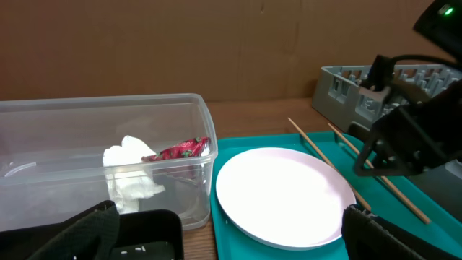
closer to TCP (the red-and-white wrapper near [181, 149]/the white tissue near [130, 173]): The white tissue
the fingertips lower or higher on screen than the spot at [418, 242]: Higher
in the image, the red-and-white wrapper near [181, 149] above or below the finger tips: Above
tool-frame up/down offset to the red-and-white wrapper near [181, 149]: 6.8 cm down
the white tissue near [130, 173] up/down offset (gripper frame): 6.3 cm down
